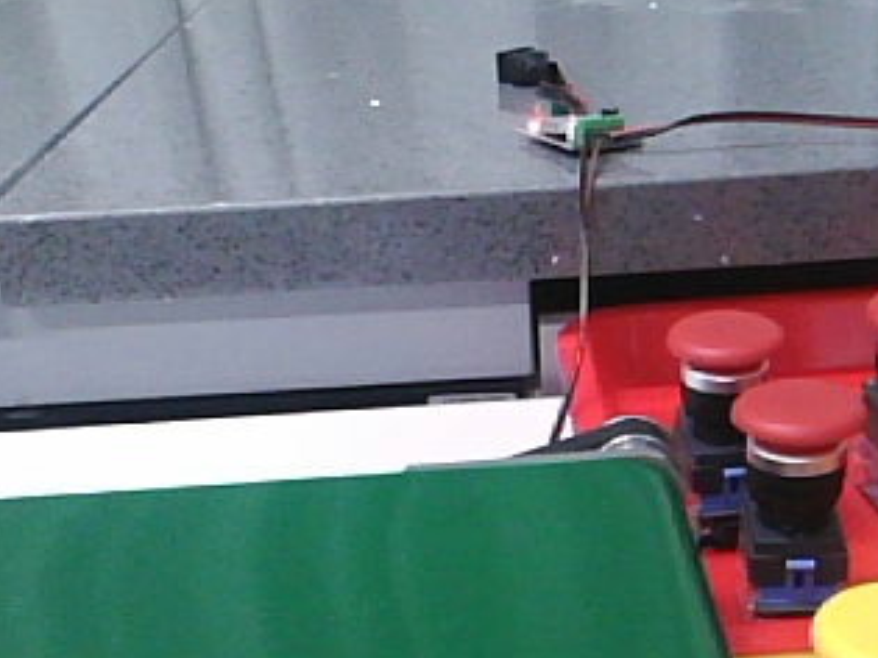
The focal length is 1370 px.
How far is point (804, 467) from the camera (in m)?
0.39
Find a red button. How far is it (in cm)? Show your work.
Pixel: (712, 338)
Endpoints: (667, 342), (779, 342)
Apparent span = 779 − 667 = 112 px
Physical span ≈ 3.5 cm
Depth = focal length × physical span ÷ apparent span = 1370 × 3.5 ÷ 112 = 42.8 cm
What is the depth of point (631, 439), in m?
0.40
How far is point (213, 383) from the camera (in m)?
0.60
